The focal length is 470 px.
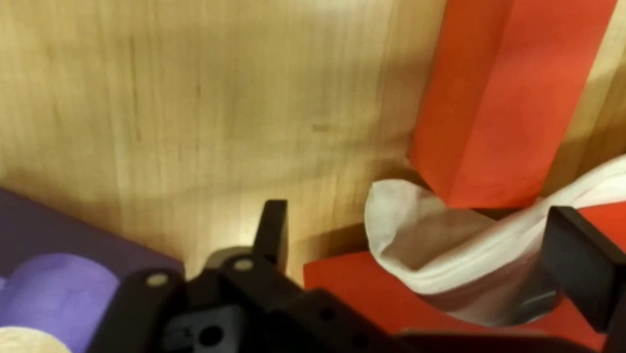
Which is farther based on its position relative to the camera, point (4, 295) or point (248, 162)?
point (248, 162)

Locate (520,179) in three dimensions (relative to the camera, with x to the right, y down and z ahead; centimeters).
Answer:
(7.4, 0.1, 16.5)

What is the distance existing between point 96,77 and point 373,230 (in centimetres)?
11.0

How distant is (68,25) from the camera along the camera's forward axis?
146 mm

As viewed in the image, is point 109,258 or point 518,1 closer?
point 518,1

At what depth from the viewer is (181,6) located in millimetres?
149

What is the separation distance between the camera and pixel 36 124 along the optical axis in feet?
0.521

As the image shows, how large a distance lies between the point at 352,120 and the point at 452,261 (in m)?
0.064

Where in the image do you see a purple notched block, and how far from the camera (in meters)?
(50, 287), 0.166 meters

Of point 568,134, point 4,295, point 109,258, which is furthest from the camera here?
point 568,134

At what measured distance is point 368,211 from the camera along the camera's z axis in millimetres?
182

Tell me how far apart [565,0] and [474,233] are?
0.099 metres

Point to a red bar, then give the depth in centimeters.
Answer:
[516,75], 14.4 centimeters

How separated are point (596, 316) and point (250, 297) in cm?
9.7

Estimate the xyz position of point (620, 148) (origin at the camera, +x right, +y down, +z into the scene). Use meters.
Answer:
(0.146, -0.013, 0.216)

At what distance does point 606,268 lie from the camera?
123 mm

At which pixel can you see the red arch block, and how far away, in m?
[360, 284], 0.189 m

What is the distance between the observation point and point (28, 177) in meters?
0.167

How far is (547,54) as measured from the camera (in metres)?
0.142

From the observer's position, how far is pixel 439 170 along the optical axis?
17.0 cm
